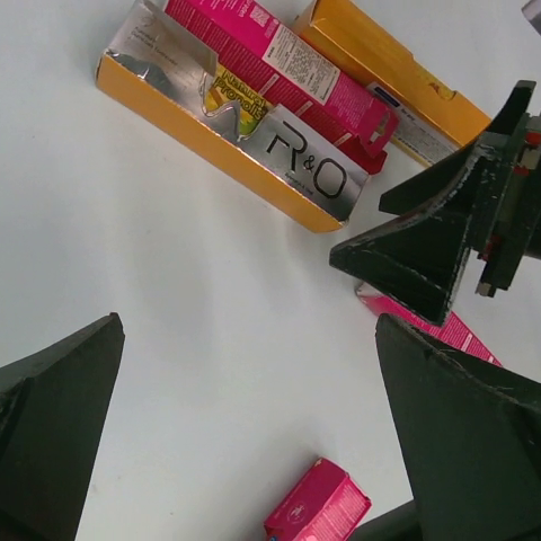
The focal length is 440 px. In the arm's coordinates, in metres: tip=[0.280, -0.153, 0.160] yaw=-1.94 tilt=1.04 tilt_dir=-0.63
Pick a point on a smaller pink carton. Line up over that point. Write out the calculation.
Smaller pink carton: at (325, 507)
Where the gripper would land: (159, 324)
Error right in the picture ≈ 0.104 m
Error up in the picture ≈ -0.122 m
Picture right, in the arm's axes = (cos(yaw), sin(yaw)) = (cos(-1.94), sin(-1.94)) = (-0.361, -0.933)
Picture up, in the arm's axes = (-sin(yaw), cos(yaw)) = (0.933, -0.361)
Move = error right × picture right + error up × picture up = 0.104 × (-0.361, -0.933) + (-0.122) × (0.933, -0.361) = (-0.151, -0.053) m
Target = tip + move = (0.280, -0.153) + (-0.151, -0.053) = (0.129, -0.206) m
Length of the move = √((-0.151)² + (-0.053)²) = 0.160 m
Lined up already (within 0.02 m)? 0.160 ≥ 0.02, so no
